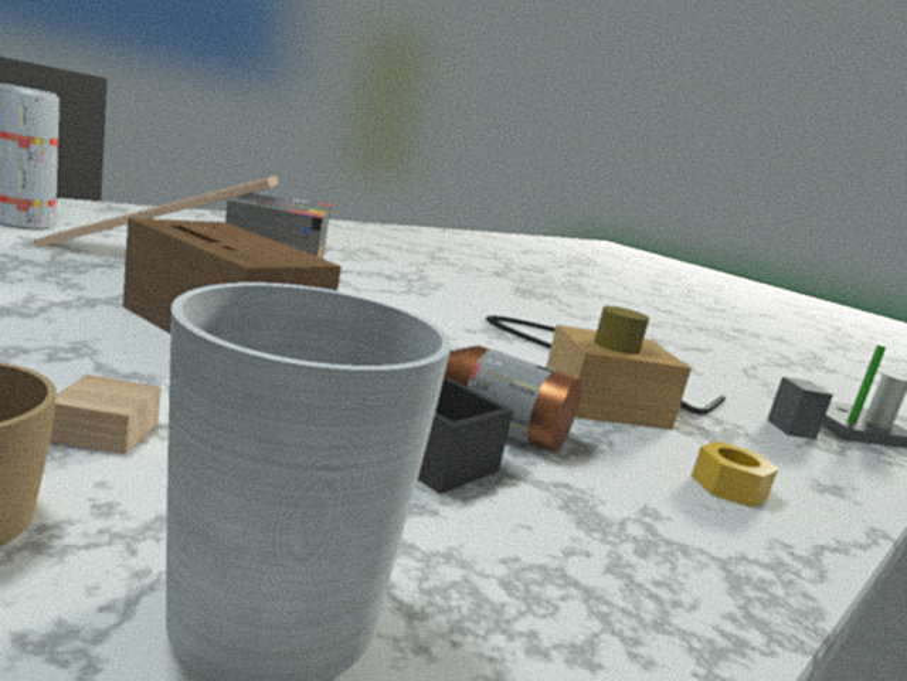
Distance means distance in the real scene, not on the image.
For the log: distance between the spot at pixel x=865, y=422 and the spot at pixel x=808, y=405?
9.0 centimeters
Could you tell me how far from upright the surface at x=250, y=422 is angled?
3°
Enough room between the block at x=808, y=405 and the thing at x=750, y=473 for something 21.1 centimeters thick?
nope
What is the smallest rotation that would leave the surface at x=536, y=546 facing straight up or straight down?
0°
